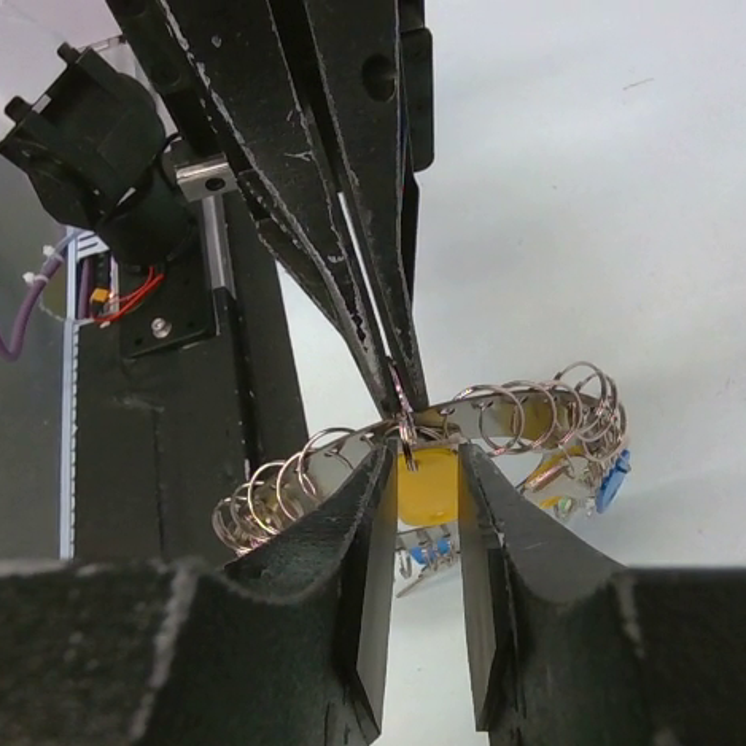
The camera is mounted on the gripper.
* **range to the yellow tag seen at (427, 492) from gripper tips:** 3.6 centimeters
